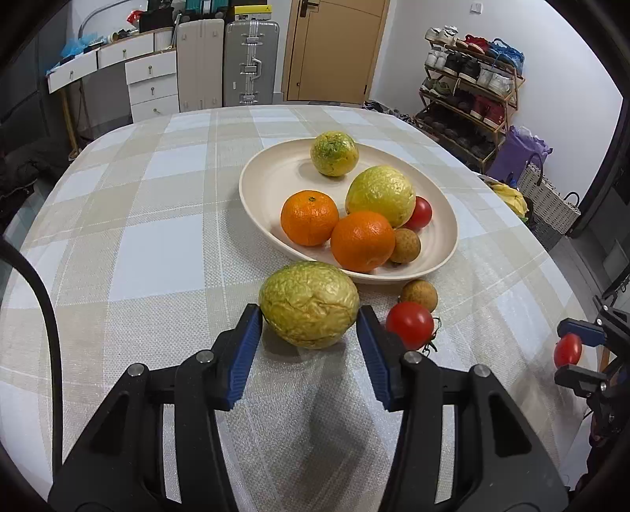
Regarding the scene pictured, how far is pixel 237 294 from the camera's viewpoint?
0.173m

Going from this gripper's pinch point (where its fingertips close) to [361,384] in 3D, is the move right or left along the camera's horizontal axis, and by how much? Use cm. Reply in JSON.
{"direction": "right", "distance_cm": 3.5}

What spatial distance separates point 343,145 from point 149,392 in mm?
276

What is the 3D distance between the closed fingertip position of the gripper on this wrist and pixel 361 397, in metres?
0.070

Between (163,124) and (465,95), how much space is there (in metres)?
1.929

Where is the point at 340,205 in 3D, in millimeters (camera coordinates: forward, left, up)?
(258, -34, 46)

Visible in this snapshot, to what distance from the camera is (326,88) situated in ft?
7.772

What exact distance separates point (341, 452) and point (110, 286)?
0.708 ft

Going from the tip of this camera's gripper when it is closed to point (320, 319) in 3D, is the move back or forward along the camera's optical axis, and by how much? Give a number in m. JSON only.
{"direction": "back", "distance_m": 0.020}

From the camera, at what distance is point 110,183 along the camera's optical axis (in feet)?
0.811

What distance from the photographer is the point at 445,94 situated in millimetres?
1384

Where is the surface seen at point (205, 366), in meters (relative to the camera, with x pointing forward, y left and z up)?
(0.068, 0.034, -0.040)

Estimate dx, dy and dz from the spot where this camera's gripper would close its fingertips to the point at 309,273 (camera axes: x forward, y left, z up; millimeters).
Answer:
(-9, -1, 22)

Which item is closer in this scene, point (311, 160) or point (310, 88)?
point (311, 160)

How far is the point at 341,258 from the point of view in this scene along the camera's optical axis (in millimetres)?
185

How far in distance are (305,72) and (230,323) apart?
2.819m

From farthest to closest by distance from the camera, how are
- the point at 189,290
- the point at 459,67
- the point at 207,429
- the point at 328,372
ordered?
the point at 459,67, the point at 189,290, the point at 328,372, the point at 207,429

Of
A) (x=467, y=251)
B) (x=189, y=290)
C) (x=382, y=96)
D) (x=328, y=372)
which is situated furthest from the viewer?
(x=382, y=96)

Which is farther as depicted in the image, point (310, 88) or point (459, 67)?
point (310, 88)

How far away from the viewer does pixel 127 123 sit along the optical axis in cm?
151.1

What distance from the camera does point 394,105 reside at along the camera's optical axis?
2.344 metres

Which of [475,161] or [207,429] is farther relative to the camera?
[475,161]

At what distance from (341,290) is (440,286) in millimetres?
130

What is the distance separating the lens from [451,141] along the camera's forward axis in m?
1.474

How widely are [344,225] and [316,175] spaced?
13.3cm

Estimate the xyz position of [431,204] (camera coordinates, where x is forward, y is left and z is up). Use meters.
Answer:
(0.269, -0.151, 0.053)

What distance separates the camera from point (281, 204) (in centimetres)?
24.1
